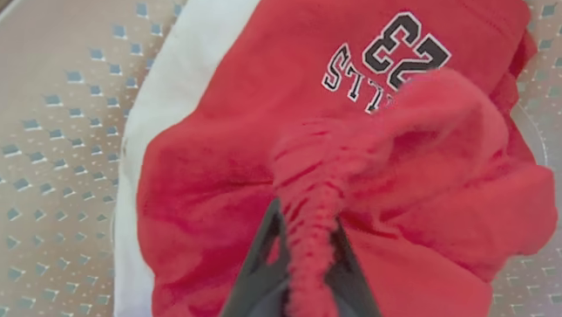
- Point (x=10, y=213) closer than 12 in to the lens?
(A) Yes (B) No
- A
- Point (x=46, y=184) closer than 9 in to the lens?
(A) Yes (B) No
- A
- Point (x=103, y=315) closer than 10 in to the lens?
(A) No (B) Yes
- B
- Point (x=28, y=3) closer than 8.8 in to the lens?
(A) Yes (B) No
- A
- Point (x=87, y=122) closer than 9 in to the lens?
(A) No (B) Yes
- B
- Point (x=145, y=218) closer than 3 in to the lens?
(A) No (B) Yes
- A
